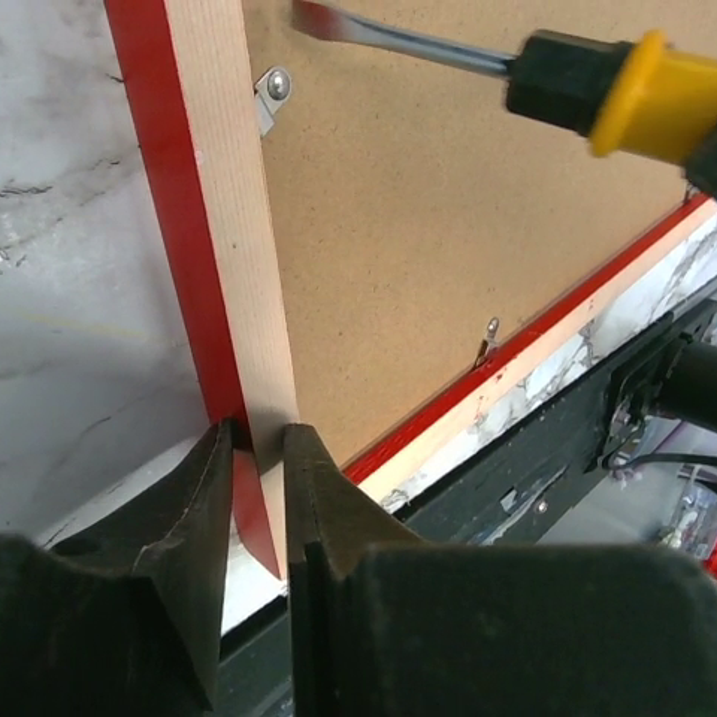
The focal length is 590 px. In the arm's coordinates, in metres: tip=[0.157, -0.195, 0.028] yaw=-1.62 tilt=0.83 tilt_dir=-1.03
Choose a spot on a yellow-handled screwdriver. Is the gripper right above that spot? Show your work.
Yellow-handled screwdriver: pixel (646, 97)
Going straight down, the gripper lands at: (264, 439)
Offset right in the picture ≈ 0.023 m
Offset up in the picture ≈ 0.080 m
Picture right, in the arm's axes = (cos(yaw), sin(yaw)) = (cos(-1.62), sin(-1.62)) = (-0.049, -0.999)
Picture up, in the arm's axes = (-sin(yaw), cos(yaw)) = (0.999, -0.049)
Move = offset right × picture right + offset up × picture up = 0.023 × (-0.049, -0.999) + 0.080 × (0.999, -0.049) = (0.079, -0.027) m
New position = tip + move = (0.157, -0.195) + (0.079, -0.027) = (0.236, -0.222) m
Distance to move = √(0.079² + (-0.027)²) = 0.083 m
Lined up (within 0.02 m)? 0.083 ≥ 0.02, so no
